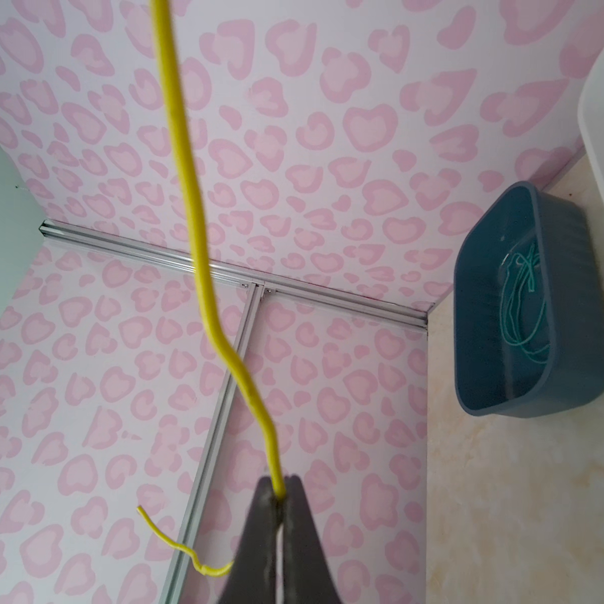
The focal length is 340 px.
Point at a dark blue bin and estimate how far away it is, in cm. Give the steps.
Position in the image: (506, 384)
Opposite edges: (454, 301), (603, 297)
Size in pixels = √((603 - 454)² + (301 - 297)²) = 149 px
Physical size ≈ 17.2 cm
Depth = focal length · physical size / size in pixels = 340 · 17.2 / 149 = 39.2 cm
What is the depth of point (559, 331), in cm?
28.9
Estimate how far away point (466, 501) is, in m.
0.466
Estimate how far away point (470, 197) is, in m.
0.515
